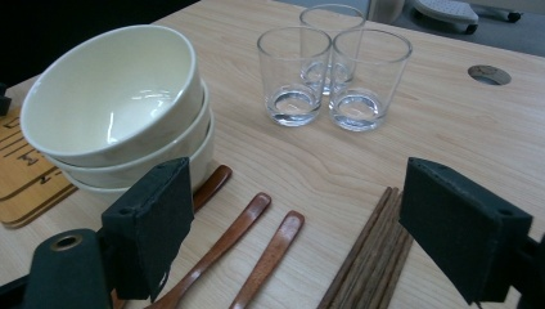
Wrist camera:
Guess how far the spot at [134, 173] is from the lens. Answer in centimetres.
About 17.7 centimetres.
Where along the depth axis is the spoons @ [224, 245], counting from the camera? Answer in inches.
About 8.5 inches.
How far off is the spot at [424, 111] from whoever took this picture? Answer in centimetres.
About 32.3 centimetres.
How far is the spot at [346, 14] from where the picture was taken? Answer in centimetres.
About 32.6 centimetres.
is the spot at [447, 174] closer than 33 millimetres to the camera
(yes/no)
No.
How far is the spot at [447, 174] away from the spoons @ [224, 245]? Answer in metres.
About 0.174 metres.
